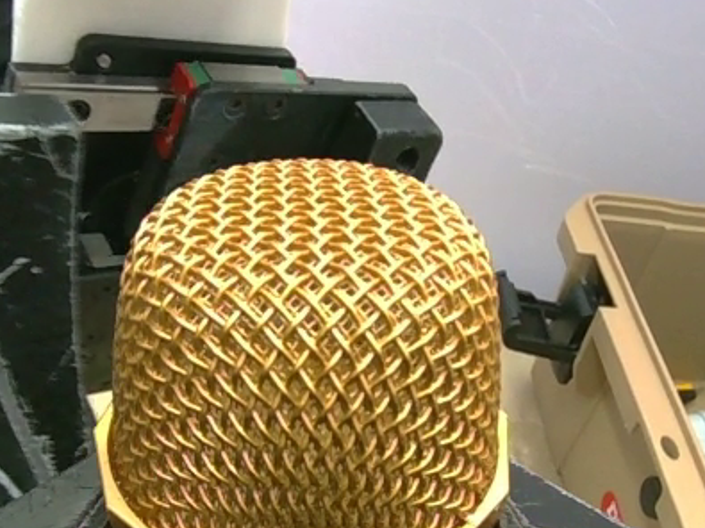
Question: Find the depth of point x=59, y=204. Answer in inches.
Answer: About 5.2 inches

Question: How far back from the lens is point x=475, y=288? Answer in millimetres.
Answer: About 80 millimetres

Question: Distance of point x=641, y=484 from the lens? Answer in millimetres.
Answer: About 426 millimetres

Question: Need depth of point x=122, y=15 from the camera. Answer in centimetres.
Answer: About 15.5 centimetres

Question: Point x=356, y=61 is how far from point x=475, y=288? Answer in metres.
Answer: About 0.551 metres

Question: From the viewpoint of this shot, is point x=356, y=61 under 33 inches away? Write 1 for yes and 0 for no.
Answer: 1

